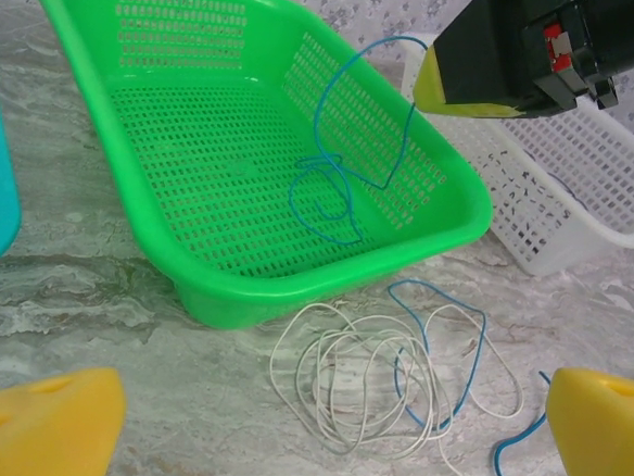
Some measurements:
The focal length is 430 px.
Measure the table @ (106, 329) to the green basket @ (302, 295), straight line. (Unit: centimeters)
~13.8 centimeters
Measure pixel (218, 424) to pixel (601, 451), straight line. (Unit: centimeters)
~21.9 centimeters
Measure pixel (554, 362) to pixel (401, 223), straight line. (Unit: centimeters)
~18.1 centimeters
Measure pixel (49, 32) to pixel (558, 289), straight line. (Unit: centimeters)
~60.9 centimeters
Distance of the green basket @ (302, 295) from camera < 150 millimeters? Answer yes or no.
No.
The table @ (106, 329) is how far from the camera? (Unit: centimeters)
Looks like 26.8 centimeters.
